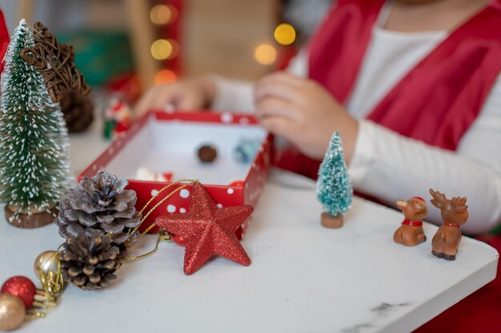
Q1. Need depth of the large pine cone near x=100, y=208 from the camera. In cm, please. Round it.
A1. 53 cm

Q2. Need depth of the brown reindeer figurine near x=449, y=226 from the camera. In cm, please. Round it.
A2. 55 cm

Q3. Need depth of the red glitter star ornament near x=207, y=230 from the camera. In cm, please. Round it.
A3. 54 cm

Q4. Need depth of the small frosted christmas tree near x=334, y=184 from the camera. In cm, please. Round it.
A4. 58 cm

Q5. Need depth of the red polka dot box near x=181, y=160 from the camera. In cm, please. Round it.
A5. 71 cm

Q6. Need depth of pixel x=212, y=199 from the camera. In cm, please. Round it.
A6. 57 cm

